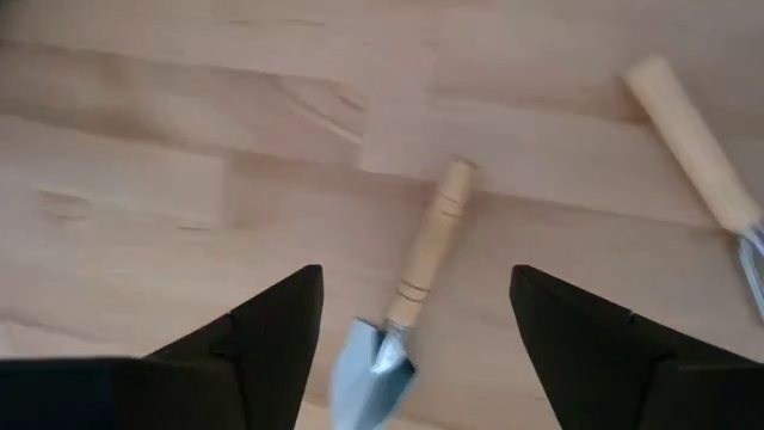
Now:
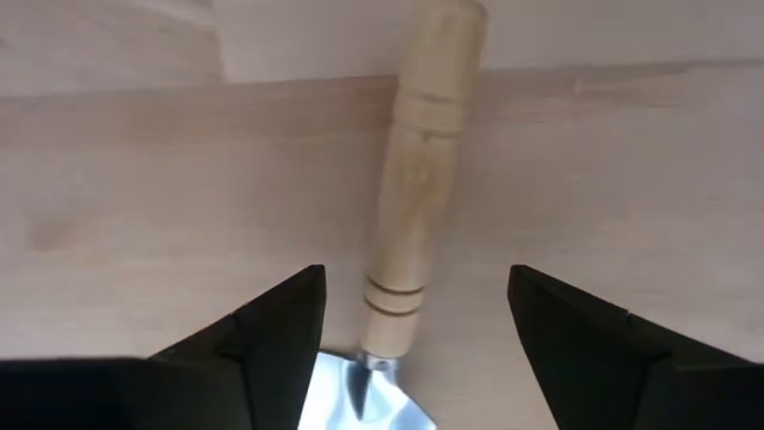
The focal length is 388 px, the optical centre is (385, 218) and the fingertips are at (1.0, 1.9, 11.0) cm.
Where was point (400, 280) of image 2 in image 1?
[417, 281]
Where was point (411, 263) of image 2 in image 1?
[425, 274]
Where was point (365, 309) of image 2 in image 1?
[395, 294]
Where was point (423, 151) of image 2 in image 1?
[440, 220]
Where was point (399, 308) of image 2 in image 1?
[413, 296]
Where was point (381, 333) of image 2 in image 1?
[400, 309]
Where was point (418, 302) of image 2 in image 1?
[424, 296]
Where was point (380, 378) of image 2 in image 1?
[391, 339]
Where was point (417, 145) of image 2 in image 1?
[438, 216]
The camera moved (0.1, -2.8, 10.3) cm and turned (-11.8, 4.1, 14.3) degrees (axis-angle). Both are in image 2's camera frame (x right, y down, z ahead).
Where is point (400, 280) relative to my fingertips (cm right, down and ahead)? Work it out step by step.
In image 1: (417, 281)
Lens distortion: small
Corrected for the turn = (417, 281) rotated by (11.8, -4.1, -14.3) degrees = (394, 195)
Disparity in y = 195 - 280 = -85 px
Pixels from centre = 195 - 218 = -23 px
Depth = (focal length · move down - pixels from centre · move ahead) / disparity = (388 · (-2.8) - (-23) · 10.3) / (-85) = (-1086.4 - (-236.9)) / (-85) = -849.5 / (-85) = 10.0 cm
Right of the camera = (x - centre x) · depth / focal length = (400 - 385) · 10.0 / 388 = 0.4 cm
Down from the camera = (y - centre y) · depth / focal length = (280 - 218) · 10.0 / 388 = 1.6 cm
From the fingertips = (right, down, depth) - fingertips = (0.4, 1.6, 10.0) - (1.0, 1.9, 11.0) = (-0.6, -0.3, -1.0) cm
Would closing now pinch that exact spot? yes
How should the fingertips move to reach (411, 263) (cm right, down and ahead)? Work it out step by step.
In image 1: (425, 274)
Lens distortion: small
Corrected for the turn = (425, 274) rotated by (11.8, -4.1, -14.3) degrees = (400, 186)
Disparity in y = 186 - 263 = -77 px
Pixels from centre = 186 - 218 = -32 px
Depth = (focal length · move down - pixels from centre · move ahead) / disparity = (388 · (-2.8) - (-32) · 10.3) / (-77) = (-1086.4 - (-329.6)) / (-77) = -756.8 / (-77) = 9.8 cm
Right of the camera = (x - centre x) · depth / focal length = (411 - 385) · 9.8 / 388 = 0.7 cm
Down from the camera = (y - centre y) · depth / focal length = (263 - 218) · 9.8 / 388 = 1.1 cm
From the fingertips = (right, down, depth) - fingertips = (0.7, 1.1, 9.8) - (1.0, 1.9, 11.0) = (-0.3, -0.8, -1.2) cm
Would closing now pinch that exact spot? maybe
